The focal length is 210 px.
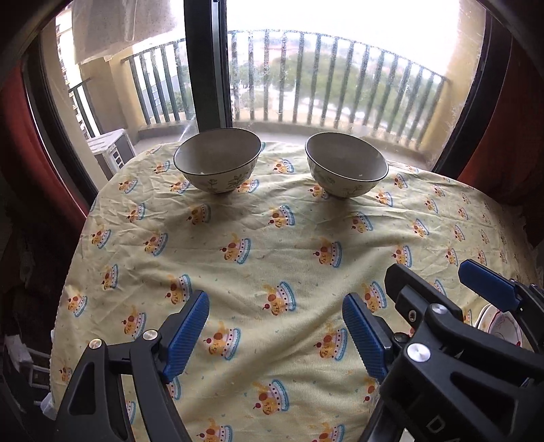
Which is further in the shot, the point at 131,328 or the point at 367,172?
the point at 367,172

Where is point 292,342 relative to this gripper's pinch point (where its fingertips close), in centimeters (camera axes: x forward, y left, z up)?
(6.4, -1.9, -7.2)

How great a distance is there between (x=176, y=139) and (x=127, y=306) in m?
1.997

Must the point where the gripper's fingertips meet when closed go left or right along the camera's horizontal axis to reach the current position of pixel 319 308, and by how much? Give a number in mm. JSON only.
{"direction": "right", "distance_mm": 50}

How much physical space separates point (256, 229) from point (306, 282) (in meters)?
0.096

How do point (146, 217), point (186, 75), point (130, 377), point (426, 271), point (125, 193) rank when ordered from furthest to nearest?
point (186, 75), point (125, 193), point (146, 217), point (426, 271), point (130, 377)

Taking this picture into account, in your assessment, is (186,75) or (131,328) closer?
(131,328)

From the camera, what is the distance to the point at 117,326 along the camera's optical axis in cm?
18.8

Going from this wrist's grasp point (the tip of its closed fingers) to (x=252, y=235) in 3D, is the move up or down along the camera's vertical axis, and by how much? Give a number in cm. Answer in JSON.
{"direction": "up", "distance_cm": 3.8}

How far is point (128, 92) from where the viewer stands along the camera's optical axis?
1.392 meters

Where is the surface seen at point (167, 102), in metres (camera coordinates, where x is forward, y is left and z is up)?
(1.670, 1.138, 1.440)

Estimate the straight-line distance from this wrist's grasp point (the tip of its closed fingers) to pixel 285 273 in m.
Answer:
0.113

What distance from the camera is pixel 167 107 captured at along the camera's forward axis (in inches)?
67.65

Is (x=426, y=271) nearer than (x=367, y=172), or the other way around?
(x=426, y=271)

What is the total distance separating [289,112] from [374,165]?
35.8 centimetres

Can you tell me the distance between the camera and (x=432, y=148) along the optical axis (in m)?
0.517

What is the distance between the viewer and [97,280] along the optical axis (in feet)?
0.714

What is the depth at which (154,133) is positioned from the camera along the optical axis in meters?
1.822

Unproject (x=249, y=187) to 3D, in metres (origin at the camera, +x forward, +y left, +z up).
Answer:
(0.321, 0.039, 0.078)

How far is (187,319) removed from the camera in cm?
8.6

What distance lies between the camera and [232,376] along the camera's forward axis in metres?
0.168

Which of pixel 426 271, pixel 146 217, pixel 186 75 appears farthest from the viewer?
pixel 186 75

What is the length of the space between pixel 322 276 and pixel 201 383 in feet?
0.599

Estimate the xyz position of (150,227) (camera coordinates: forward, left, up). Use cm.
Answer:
(27.0, 18.3, 1.5)

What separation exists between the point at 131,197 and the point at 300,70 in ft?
1.618

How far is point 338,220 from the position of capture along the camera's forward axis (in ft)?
0.957

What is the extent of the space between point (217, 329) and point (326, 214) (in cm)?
21.3
